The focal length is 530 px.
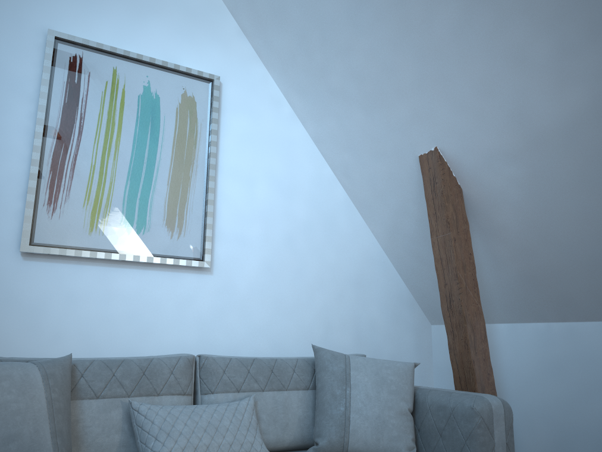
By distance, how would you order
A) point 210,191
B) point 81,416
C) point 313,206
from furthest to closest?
point 313,206 > point 210,191 > point 81,416

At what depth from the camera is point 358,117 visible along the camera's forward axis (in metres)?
3.15

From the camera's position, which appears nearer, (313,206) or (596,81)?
(596,81)

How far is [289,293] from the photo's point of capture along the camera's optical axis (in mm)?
3280

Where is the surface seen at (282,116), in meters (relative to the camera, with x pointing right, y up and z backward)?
(-0.12, 0.72, -3.49)

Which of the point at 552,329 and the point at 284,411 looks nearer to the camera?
the point at 284,411

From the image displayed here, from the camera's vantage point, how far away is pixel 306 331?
329cm

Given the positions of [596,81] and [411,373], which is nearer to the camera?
[596,81]

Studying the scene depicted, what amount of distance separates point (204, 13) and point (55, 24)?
897mm

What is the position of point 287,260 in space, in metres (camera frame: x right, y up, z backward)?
(-0.08, -0.22, -3.31)

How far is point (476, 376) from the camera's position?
2.72 meters

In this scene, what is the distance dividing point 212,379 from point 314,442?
0.53 m

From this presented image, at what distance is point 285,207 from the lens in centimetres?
337

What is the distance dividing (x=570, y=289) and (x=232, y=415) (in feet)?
6.19

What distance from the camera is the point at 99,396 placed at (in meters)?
2.01

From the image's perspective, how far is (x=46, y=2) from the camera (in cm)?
283

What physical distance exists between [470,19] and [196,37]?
169cm

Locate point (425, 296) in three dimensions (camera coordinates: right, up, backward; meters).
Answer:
(0.87, -0.49, -3.69)

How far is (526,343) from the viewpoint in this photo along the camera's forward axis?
10.3 feet

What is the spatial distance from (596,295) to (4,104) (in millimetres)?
3153

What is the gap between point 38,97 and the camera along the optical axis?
2.72 m

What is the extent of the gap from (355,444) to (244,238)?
1403 mm

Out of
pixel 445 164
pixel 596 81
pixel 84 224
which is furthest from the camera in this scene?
pixel 445 164
